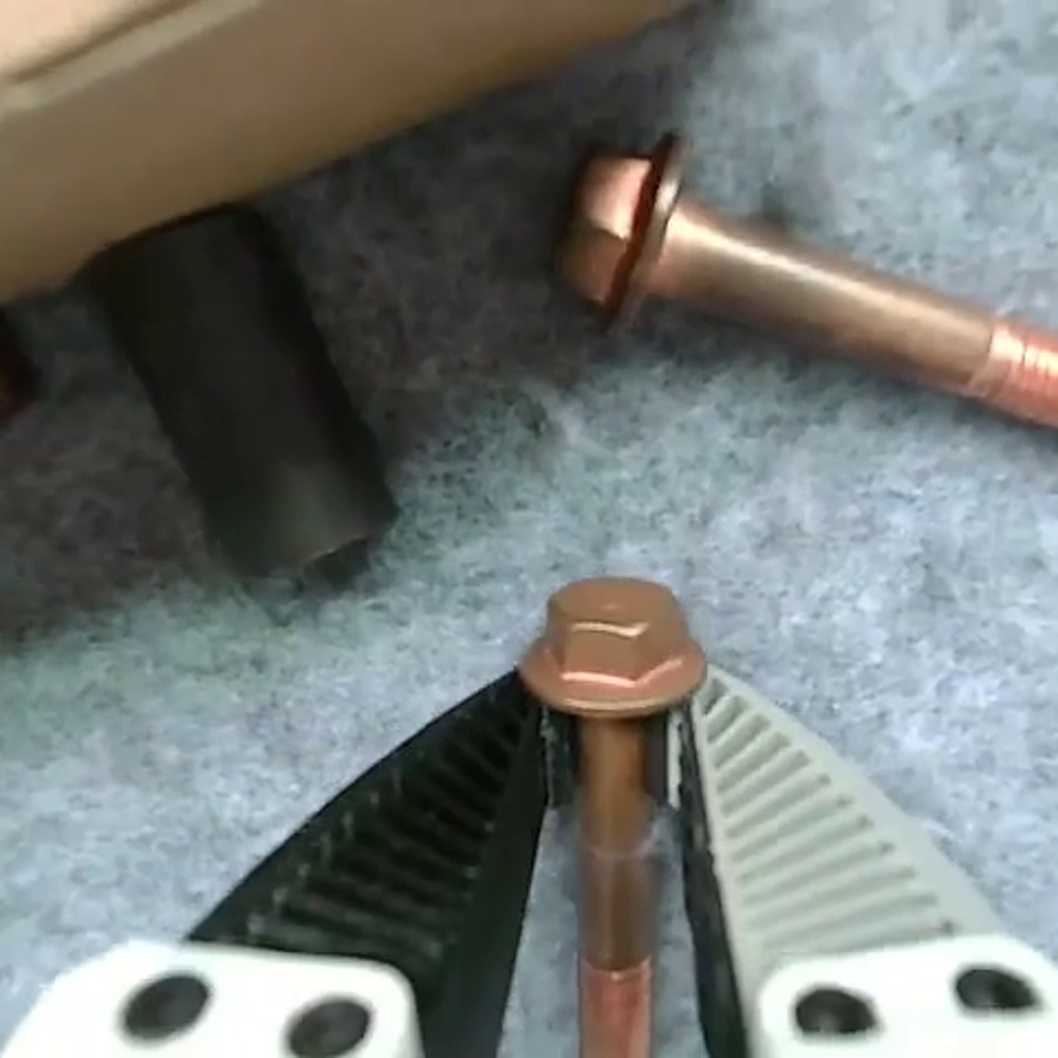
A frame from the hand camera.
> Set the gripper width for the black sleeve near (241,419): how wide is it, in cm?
1.6 centimeters
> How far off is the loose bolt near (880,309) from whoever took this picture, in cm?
9.5 centimeters
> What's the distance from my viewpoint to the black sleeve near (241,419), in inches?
3.4 inches
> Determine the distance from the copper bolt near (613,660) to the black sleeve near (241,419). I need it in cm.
4.3 centimeters
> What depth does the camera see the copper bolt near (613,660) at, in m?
0.104 meters
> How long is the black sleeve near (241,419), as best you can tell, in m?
0.038 meters
